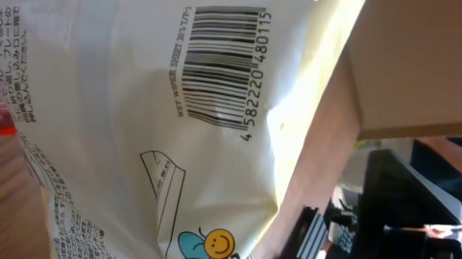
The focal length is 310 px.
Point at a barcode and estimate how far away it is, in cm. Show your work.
Location: (219, 63)
Edge pixels: (185, 57), (252, 69)
Span in pixels = √((252 − 185)² + (69 − 57)²) = 68 px
Physical span ≈ 1.5 cm
Distance from the camera = focal length × physical span / span in pixels = 310 × 1.5 / 68 = 6.8 cm
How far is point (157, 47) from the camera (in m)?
0.07
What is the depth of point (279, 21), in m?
0.06
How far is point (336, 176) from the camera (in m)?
0.61
